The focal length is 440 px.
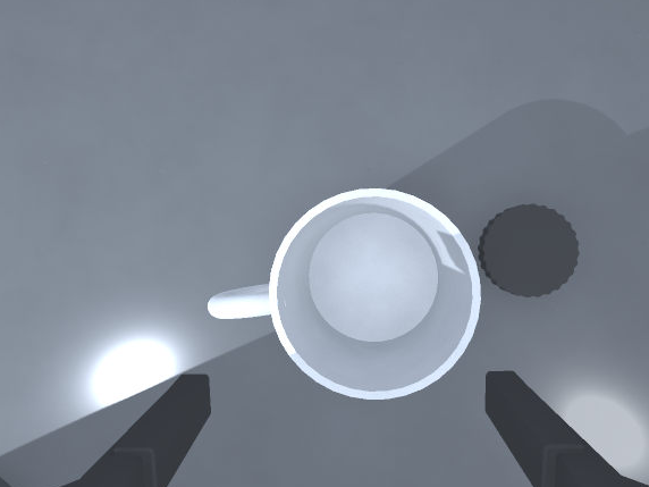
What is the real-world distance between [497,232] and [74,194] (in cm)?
24.5

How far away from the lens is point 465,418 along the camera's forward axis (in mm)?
240

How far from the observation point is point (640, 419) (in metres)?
0.23

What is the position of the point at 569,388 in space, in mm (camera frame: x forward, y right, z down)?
(234, 135, 80)

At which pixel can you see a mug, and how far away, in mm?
[368,294], 243 mm

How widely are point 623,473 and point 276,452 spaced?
192mm

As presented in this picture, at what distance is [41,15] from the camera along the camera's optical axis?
0.27 meters

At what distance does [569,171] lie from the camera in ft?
0.77

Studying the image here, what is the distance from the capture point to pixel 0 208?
271mm

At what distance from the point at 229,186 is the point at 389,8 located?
13.6cm

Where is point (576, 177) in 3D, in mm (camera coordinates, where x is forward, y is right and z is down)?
(234, 139, -36)

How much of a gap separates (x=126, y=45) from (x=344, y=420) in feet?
0.83

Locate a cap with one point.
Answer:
(529, 250)

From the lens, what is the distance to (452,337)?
0.17 m

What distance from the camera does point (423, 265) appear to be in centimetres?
23.9

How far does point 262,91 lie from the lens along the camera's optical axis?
0.833 feet
